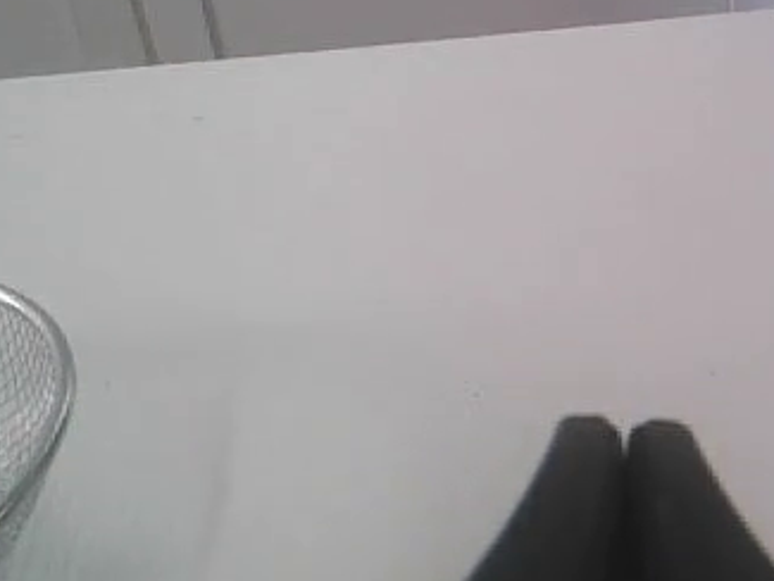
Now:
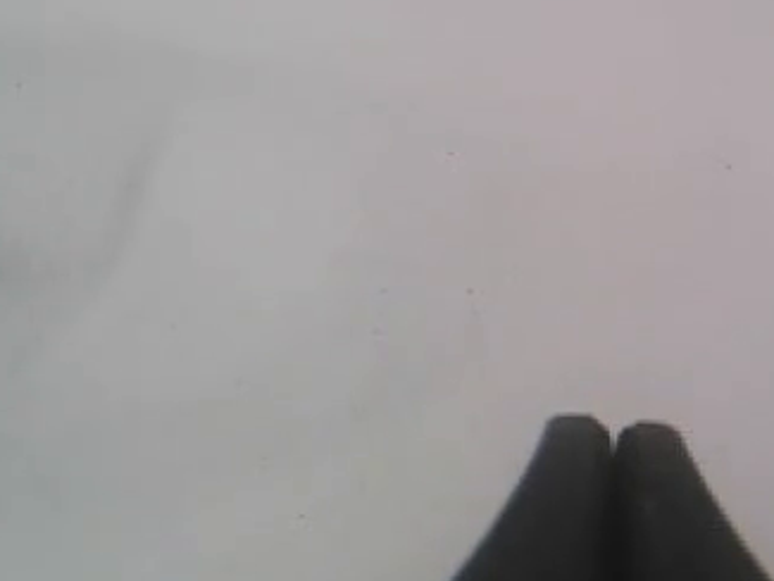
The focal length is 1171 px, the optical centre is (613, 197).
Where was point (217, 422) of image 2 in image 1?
out of view
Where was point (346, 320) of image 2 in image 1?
[413, 573]
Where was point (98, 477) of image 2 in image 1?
out of view
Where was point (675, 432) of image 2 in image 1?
on the gripper
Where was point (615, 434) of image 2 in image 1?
on the gripper
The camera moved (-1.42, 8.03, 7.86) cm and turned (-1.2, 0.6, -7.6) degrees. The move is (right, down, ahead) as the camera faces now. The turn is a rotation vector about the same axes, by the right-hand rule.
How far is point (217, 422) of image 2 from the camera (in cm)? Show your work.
In image 1: out of view, so can't triangulate
Estimated depth ~ 32.0 cm
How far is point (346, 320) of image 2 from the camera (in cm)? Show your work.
In image 1: (413, 573)
Lens distortion: small
With the camera's turn undone = (413, 573) rotated by (1.2, -0.6, 7.6) degrees = (355, 517)
Parallax in y = 517 - 320 = 197 px
Pixels from centre = 517 - 197 = 320 px
Depth = (focal length * move down - pixels from centre * move ahead) / parallax = (1171 * 8.03 - 320 * 7.86) / 197 = (9403.13 - 2515.2) / 197 = 6887.93 / 197 = 35.0 cm
